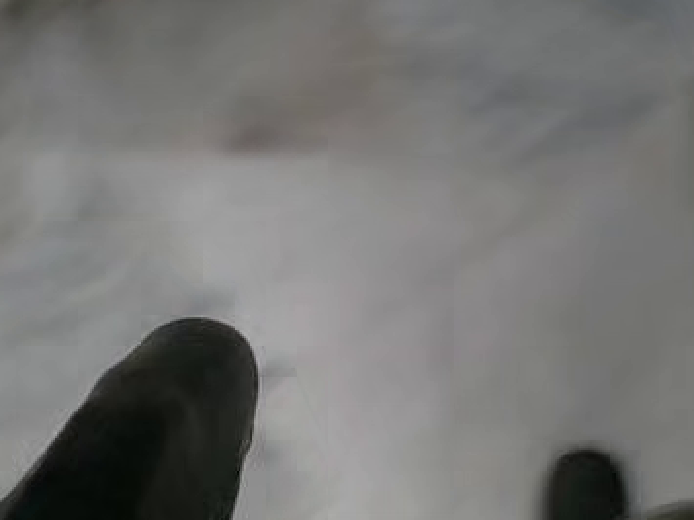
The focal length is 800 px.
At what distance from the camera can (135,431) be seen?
7.7 centimetres

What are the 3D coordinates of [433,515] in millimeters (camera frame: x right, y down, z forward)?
(70, 208, 630)

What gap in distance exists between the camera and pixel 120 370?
9.1cm

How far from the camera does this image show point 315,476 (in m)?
0.645

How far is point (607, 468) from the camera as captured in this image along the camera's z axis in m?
0.606

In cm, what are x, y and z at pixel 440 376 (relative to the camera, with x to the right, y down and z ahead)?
(7.7, 9.5, 63.4)

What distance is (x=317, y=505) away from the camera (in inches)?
25.33

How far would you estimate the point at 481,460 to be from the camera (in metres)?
0.629

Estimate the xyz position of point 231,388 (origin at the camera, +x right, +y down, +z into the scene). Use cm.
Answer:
(-1.3, 1.5, 9.7)

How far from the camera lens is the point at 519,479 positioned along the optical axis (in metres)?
0.623

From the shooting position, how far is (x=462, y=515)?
0.627 metres

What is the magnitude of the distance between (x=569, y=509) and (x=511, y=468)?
0.057m

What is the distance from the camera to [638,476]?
0.606m
